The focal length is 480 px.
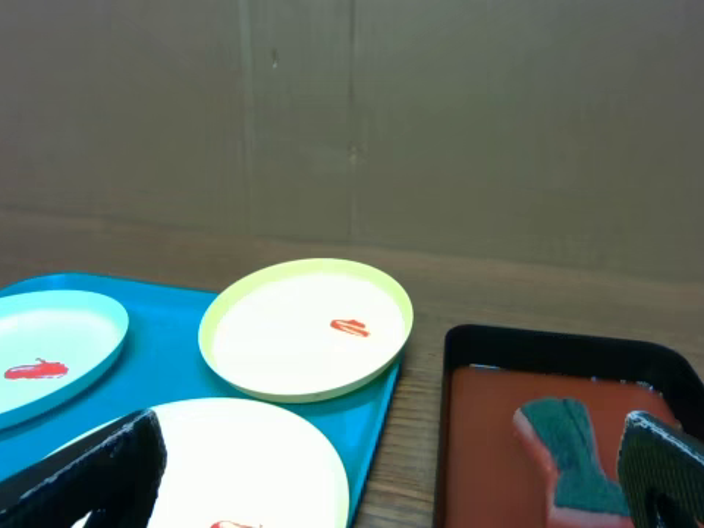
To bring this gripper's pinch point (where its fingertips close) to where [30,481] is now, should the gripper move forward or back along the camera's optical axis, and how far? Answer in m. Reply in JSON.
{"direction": "back", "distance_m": 0.027}

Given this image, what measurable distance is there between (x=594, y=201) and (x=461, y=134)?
0.591 ft

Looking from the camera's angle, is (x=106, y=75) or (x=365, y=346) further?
(x=106, y=75)

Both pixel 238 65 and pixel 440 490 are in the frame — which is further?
pixel 238 65

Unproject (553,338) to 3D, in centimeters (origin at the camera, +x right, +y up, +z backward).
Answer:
(16.6, -6.1, -37.8)

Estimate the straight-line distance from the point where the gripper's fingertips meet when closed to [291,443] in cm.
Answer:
23.7

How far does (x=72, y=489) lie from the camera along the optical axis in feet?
0.238

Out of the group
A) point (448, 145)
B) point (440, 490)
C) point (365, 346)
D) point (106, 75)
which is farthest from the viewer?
point (106, 75)

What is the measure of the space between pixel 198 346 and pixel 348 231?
278 mm

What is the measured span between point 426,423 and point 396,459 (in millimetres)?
42

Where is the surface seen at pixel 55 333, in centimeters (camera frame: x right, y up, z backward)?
(-26.9, -6.3, -45.3)

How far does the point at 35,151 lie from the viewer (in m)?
0.736

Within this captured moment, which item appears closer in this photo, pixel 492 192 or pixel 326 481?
pixel 326 481

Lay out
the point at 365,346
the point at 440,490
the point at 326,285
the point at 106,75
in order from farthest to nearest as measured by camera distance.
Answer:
the point at 106,75
the point at 326,285
the point at 365,346
the point at 440,490

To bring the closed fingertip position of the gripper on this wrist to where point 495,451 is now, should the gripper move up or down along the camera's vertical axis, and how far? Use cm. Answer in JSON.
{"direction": "down", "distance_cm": 9.4}

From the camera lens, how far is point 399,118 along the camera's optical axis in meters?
0.574

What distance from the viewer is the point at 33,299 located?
48.1cm

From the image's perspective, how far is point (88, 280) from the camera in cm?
53.4

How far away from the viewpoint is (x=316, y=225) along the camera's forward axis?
0.660 metres

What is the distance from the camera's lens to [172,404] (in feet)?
1.118

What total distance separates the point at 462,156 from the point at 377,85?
13.2 cm

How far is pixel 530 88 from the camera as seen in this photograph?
523 mm

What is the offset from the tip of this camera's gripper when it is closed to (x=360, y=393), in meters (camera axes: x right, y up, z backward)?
(0.000, -0.067, -0.280)

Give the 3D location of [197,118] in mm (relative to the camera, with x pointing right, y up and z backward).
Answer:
(-203, 193, -645)

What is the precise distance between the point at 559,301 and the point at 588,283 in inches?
2.62

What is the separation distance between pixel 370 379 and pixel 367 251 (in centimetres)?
29.0

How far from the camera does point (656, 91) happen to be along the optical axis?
1.607ft
